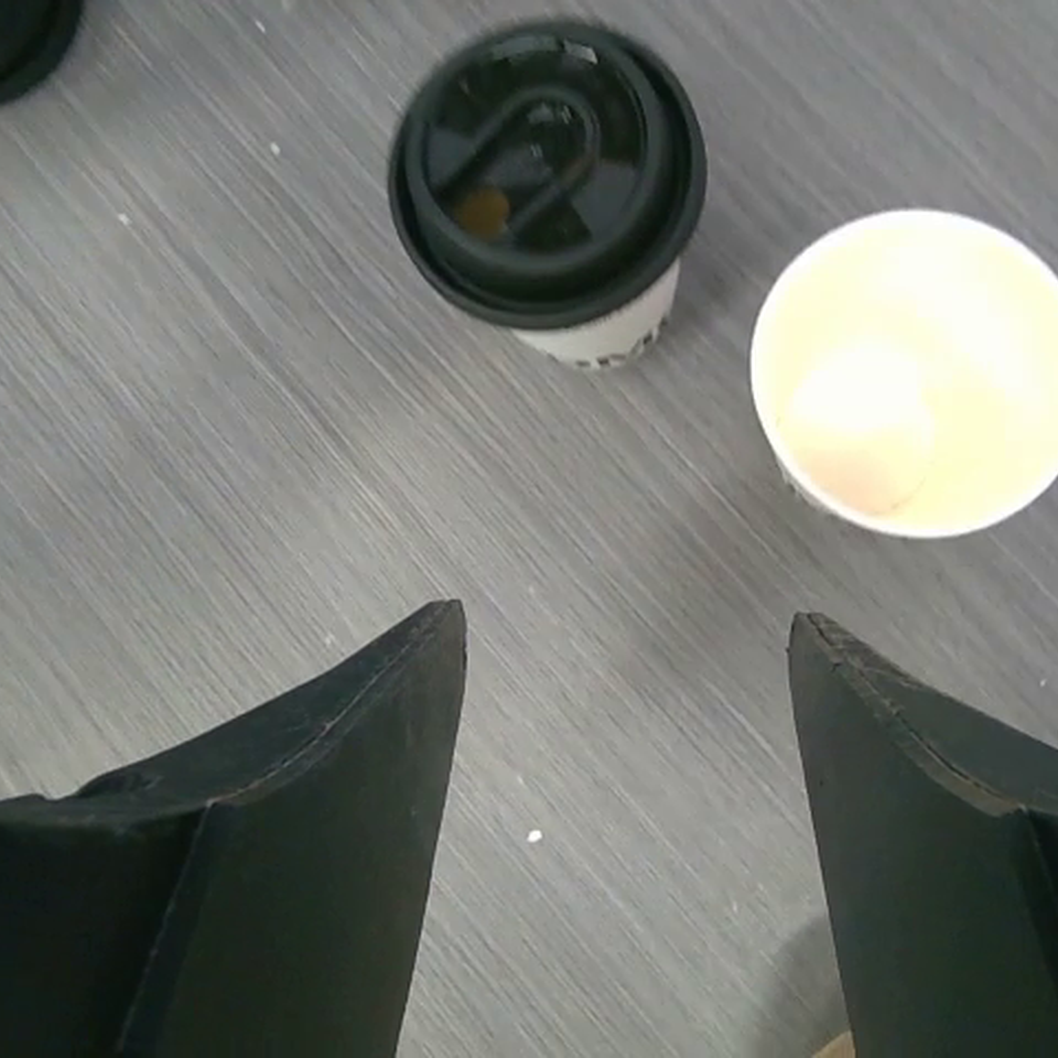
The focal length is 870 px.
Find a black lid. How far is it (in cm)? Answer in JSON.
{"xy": [538, 153], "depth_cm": 23.1}
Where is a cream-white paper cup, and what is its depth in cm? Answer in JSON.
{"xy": [922, 351], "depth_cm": 30.6}
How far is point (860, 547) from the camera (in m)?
0.334
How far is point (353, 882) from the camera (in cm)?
9.2
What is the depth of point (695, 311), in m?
0.346
